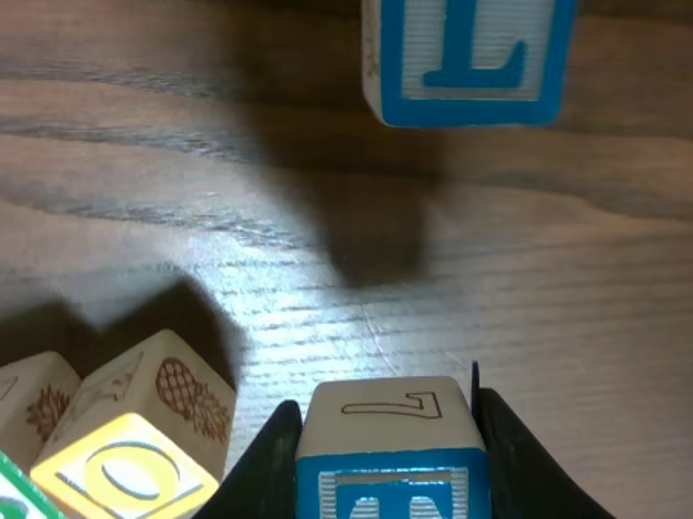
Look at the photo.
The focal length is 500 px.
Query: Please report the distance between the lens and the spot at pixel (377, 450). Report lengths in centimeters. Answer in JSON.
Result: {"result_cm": 7.7}
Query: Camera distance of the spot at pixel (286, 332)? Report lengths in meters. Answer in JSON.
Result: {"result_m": 0.132}
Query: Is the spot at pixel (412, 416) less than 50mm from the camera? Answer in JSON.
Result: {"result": false}
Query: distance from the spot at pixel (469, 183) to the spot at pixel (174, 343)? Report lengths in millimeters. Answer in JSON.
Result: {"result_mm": 82}
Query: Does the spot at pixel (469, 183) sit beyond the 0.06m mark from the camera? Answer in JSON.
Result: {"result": true}
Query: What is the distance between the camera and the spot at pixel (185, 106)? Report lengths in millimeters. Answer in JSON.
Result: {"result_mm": 106}
